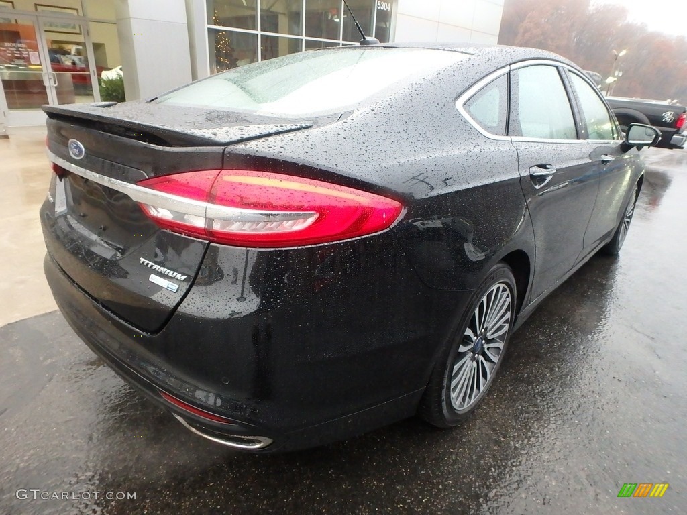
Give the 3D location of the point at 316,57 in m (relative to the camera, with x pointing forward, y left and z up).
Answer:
(2.40, 0.14, 1.06)

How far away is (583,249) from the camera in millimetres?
3057

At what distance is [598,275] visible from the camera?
3967 millimetres

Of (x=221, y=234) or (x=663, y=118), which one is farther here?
(x=663, y=118)

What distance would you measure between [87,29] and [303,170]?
1324cm

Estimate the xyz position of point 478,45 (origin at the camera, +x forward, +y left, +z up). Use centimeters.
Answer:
(224, -67, 105)

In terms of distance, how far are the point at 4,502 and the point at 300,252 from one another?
1483 millimetres

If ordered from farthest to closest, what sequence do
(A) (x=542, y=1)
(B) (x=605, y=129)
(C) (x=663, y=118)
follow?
(A) (x=542, y=1) > (C) (x=663, y=118) > (B) (x=605, y=129)

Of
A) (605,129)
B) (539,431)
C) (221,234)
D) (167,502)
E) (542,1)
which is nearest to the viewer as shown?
(221,234)

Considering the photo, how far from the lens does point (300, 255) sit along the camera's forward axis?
49.0 inches

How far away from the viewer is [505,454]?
77.2 inches

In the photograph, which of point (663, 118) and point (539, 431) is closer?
point (539, 431)

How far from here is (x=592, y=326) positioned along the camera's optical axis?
3.08 metres

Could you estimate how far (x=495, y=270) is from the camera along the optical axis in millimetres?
1900

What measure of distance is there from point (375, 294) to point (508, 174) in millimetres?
891

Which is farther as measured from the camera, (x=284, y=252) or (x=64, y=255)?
(x=64, y=255)

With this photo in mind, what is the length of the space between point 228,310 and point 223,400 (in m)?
0.29

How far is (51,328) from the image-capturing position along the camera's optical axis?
270cm

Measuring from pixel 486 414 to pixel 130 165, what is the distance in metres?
1.89

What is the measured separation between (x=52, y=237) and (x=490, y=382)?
81.9 inches

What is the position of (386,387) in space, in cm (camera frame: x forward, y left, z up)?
(157, -15, -45)

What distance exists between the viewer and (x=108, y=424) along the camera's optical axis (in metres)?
2.02

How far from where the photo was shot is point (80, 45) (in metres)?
11.5
